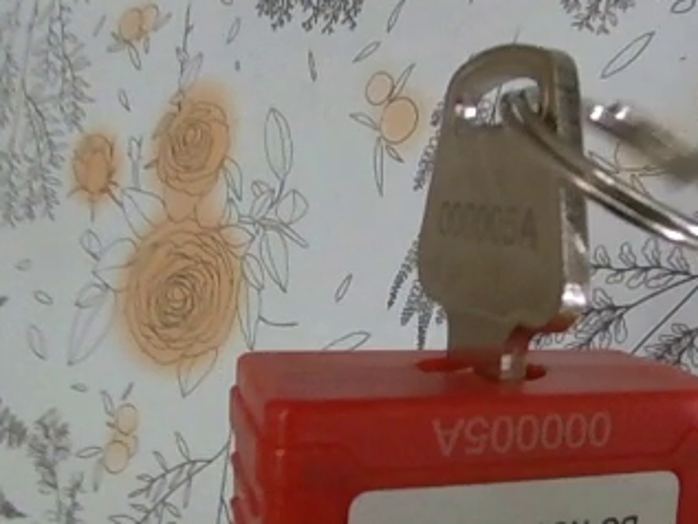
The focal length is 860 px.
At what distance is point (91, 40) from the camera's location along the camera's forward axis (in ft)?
0.928

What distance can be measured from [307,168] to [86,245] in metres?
0.080

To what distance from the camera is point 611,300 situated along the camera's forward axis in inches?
6.81

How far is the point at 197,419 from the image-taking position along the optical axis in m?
0.228

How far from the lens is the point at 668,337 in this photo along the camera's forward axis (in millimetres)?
165

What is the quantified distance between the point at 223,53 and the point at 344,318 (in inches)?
3.54

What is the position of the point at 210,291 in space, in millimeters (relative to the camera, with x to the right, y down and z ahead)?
(-36, 8, 234)

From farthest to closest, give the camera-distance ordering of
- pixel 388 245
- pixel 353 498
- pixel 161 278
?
1. pixel 161 278
2. pixel 388 245
3. pixel 353 498

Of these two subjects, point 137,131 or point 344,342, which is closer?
point 344,342

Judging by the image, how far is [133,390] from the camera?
0.795 feet

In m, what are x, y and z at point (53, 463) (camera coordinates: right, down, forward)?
(-0.084, 0.058, 0.254)

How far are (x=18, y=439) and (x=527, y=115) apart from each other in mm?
234

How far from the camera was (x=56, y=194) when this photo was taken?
277 millimetres

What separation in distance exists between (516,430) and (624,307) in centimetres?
11.9

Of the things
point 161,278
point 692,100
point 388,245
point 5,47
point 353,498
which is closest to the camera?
point 353,498

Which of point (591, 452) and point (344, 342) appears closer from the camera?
point (591, 452)

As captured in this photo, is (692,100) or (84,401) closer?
(692,100)

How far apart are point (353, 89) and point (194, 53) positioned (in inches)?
2.34

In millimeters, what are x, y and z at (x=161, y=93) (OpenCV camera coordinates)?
(-54, -49, 260)

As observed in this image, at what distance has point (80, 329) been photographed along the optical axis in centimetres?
25.9

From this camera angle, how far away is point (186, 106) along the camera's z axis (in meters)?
0.253

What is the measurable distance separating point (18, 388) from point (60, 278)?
3.6cm

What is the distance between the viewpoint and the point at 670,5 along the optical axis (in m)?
0.179
